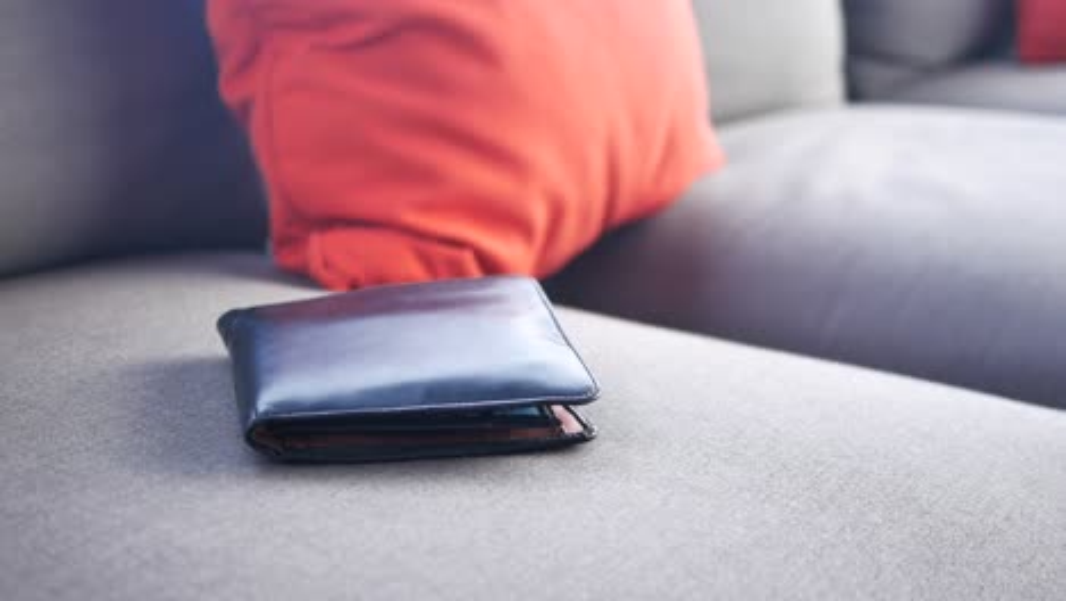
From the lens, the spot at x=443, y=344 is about 64.3 centimeters away.
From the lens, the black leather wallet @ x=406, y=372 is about 62.4 centimeters away.
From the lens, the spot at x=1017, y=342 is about 80.1 centimeters away.
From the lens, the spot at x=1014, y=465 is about 65.1 centimeters away.
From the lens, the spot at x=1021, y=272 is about 82.7 centimeters away.
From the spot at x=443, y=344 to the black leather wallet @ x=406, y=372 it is 2.3 centimeters.
